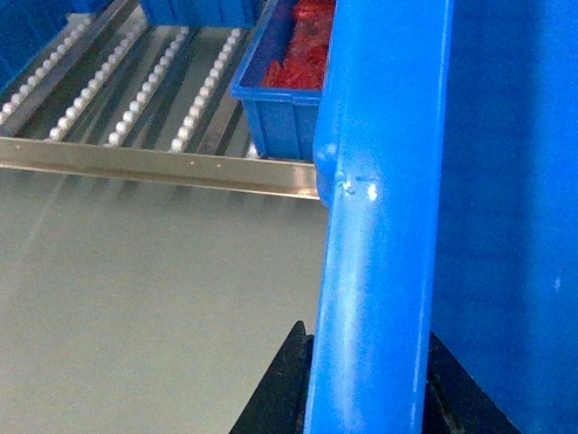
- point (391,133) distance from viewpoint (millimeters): 71
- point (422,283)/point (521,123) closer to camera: point (422,283)
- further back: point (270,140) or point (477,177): point (270,140)
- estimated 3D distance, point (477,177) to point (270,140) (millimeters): 748
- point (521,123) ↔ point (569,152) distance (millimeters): 26
